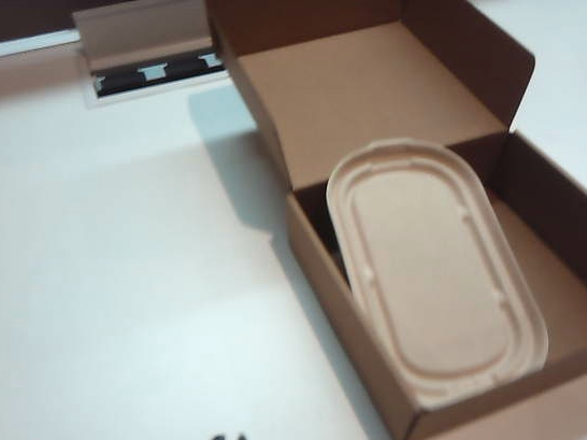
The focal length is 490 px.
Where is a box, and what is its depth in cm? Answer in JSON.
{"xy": [337, 75], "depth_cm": 46.1}
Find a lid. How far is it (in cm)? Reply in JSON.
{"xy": [442, 293], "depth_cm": 34.5}
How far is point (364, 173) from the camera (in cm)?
37.8
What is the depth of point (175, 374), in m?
0.341
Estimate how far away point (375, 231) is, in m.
0.359
